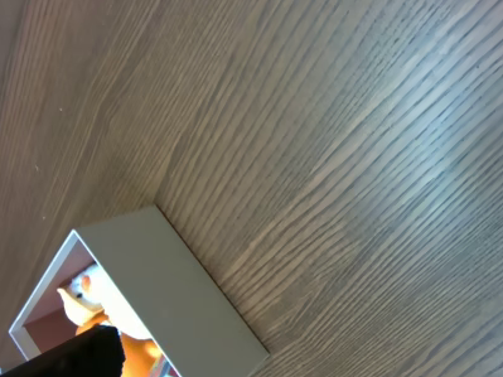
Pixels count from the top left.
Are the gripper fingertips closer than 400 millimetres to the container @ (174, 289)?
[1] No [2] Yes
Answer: [2]
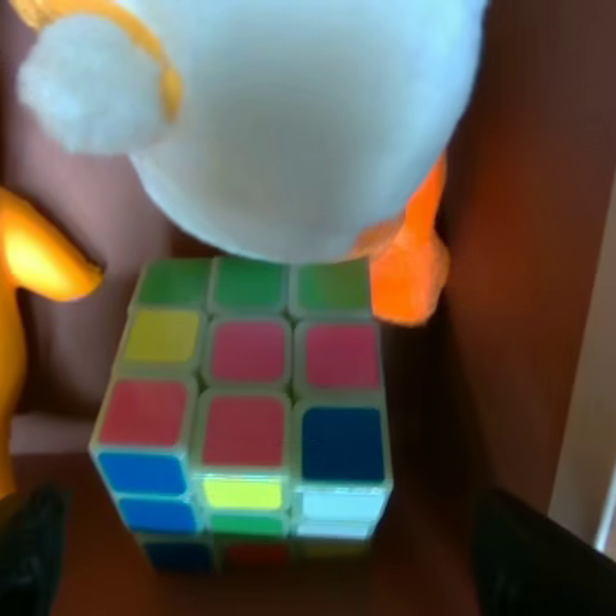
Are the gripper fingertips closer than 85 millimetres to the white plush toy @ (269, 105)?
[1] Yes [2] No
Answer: [1]
